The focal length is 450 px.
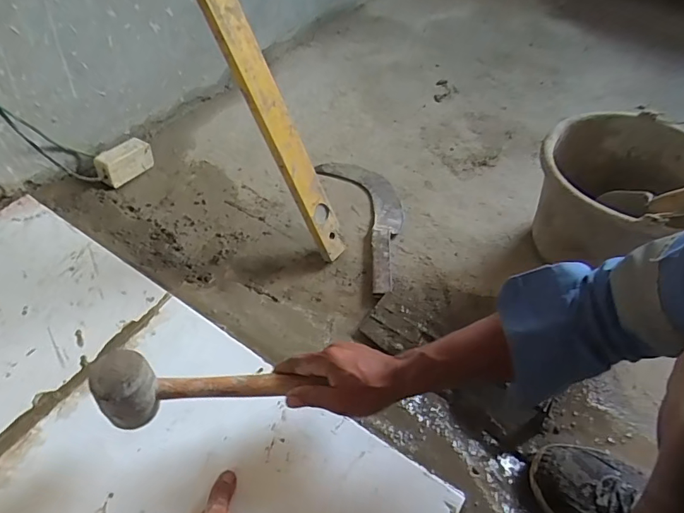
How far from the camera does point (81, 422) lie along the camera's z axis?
0.565m

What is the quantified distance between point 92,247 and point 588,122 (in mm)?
829

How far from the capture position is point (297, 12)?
47.31 inches

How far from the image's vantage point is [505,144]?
98.6 cm

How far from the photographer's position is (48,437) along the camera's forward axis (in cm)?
55.3

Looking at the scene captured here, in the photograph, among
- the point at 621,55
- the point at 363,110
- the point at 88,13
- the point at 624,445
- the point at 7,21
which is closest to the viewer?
the point at 624,445

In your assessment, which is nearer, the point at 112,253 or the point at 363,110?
the point at 112,253

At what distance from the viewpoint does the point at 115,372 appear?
44.6 cm

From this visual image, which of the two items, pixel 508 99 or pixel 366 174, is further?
pixel 508 99

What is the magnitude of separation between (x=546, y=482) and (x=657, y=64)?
1.227 metres

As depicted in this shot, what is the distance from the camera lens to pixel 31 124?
0.762 m

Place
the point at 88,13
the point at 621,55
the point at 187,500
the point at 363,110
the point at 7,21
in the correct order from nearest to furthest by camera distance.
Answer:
the point at 187,500
the point at 7,21
the point at 88,13
the point at 363,110
the point at 621,55

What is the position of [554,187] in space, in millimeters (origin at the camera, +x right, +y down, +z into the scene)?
(307, -100, 645)

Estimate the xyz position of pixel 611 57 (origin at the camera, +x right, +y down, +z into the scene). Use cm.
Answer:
(73.6, -54.2, 121.7)

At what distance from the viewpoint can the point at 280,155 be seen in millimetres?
686

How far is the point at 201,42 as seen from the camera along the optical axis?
956mm

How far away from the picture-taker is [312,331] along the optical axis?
0.682 meters

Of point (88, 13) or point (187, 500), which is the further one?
point (88, 13)

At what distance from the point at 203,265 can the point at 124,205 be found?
0.208 m

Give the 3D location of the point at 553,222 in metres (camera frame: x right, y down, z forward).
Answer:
(0.328, -0.053, 0.691)

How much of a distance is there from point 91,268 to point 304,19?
0.890m

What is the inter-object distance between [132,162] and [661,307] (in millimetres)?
867

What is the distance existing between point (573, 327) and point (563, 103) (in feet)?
2.741
